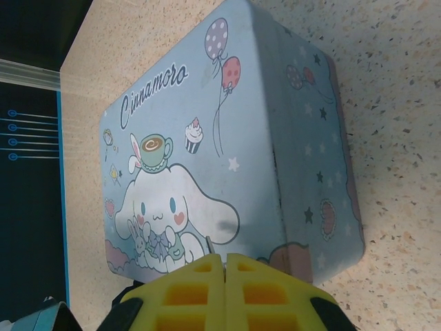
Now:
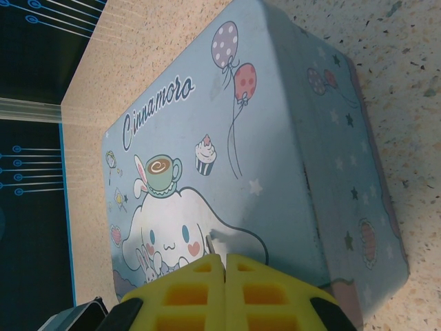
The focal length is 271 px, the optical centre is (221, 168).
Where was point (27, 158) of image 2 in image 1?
[23, 124]
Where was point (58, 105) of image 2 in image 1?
[57, 72]
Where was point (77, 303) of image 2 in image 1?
[68, 271]
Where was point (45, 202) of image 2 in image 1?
[39, 169]
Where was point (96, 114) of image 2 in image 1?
[99, 74]
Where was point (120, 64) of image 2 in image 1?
[127, 19]
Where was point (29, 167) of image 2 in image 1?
[24, 133]
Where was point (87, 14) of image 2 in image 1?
out of view
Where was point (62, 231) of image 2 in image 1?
[55, 200]
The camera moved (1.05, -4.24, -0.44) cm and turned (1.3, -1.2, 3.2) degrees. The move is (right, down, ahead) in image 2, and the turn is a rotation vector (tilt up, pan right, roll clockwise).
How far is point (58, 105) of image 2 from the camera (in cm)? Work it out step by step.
Match in image 1: (57, 72)
Lens distortion: small
With the camera's turn undone = (57, 72) rotated by (-1.3, 1.2, -3.2) degrees = (61, 89)
Shift in y = 89 - 105 = -16 px
Pixels from centre = 89 - 168 = -79 px
Depth = (focal length * move down - pixels from centre * move ahead) / shift = (271 * (-4.24) - (-79) * (-0.44)) / (-16) = (-1149.04 - 34.76) / (-16) = -1183.8 / (-16) = 74.0 cm
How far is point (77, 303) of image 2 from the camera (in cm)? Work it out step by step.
Match in image 1: (68, 271)
Lens distortion: small
With the camera's turn undone = (68, 271) rotated by (-1.3, 1.2, -3.2) degrees = (80, 285)
Shift in y = 285 - 303 = -18 px
Pixels from centre = 285 - 168 = 117 px
Depth = (focal length * move down - pixels from centre * move ahead) / shift = (271 * (-4.24) - 117 * (-0.44)) / (-18) = (-1149.04 - (-51.48)) / (-18) = -1097.56 / (-18) = 61.0 cm
